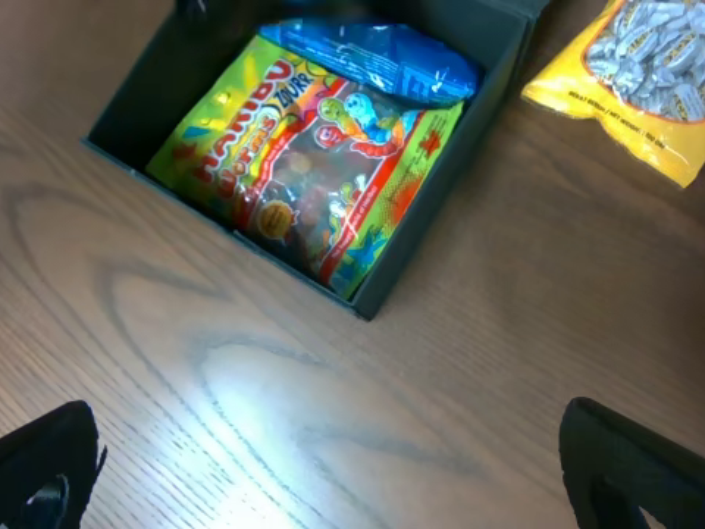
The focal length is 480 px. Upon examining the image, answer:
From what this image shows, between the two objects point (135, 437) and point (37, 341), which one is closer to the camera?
point (135, 437)

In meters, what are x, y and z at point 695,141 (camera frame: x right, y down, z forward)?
(0.197, -0.071, 0.285)

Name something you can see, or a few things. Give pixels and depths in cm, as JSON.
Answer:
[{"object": "Haribo packet", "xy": [312, 162], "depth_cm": 31.4}, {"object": "container", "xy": [137, 102], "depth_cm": 29.5}]

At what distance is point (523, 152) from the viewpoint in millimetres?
322

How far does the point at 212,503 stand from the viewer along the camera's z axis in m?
0.31

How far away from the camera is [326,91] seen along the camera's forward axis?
1.081ft

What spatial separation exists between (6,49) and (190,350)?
323 millimetres

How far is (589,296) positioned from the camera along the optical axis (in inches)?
11.87

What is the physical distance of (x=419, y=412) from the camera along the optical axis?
302mm

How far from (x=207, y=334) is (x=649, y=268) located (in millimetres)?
287

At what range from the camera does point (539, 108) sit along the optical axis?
0.33 metres

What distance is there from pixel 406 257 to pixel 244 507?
19.2cm

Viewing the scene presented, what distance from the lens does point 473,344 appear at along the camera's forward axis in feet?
1.00

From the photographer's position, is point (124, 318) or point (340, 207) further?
point (124, 318)

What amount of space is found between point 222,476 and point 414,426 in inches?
5.16

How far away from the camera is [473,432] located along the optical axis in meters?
0.30

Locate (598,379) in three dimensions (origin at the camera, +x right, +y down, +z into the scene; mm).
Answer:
(146, 69, 292)

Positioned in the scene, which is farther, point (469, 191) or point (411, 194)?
point (469, 191)
